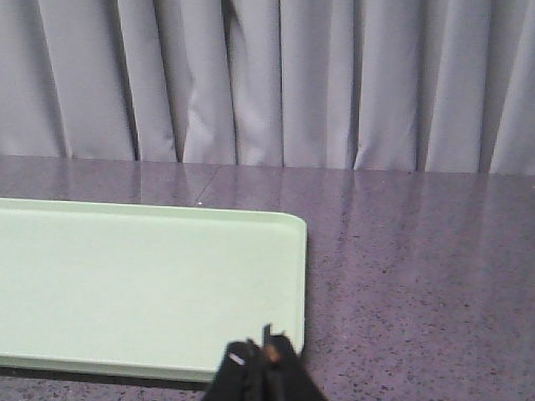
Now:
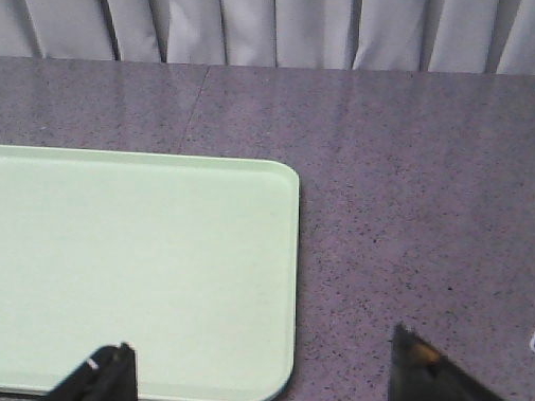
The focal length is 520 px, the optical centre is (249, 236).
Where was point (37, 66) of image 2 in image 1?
[62, 161]
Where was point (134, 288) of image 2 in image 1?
[136, 296]
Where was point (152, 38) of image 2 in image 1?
[170, 141]
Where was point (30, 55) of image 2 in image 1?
[57, 155]
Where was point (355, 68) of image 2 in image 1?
[356, 168]
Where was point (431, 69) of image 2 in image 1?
[428, 169]
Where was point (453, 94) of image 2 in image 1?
[450, 184]
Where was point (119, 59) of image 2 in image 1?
[138, 159]
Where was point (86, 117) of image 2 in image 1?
[103, 191]
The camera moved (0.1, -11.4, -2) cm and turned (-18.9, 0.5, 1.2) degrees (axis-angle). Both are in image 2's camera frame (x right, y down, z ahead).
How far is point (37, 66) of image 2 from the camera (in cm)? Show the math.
Same point in image 1: (62, 161)
Lens distortion: small
Without the rotation = (62, 161) rotated by (18.9, -0.5, -1.2) degrees = (32, -26)
Disparity in y = -26 - 66 = -92 px
Pixels from centre = -26 - 236 = -262 px
Depth = (focal length * move down - pixels from centre * move ahead) / disparity = (520 * (-11.4) - (-262) * (-2)) / (-92) = (-5928 - 524) / (-92) = -6452 / (-92) = 70.1 cm
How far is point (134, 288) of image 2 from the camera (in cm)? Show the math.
Same point in image 1: (136, 296)
Lens distortion: small
Without the rotation = (136, 296) rotated by (18.9, -0.5, -1.2) degrees = (129, 125)
Disparity in y = 125 - 288 = -163 px
Pixels from centre = 125 - 236 = -111 px
Depth = (focal length * move down - pixels from centre * move ahead) / disparity = (520 * (-11.4) - (-111) * (-2)) / (-163) = (-5928 - 222) / (-163) = -6150 / (-163) = 37.7 cm
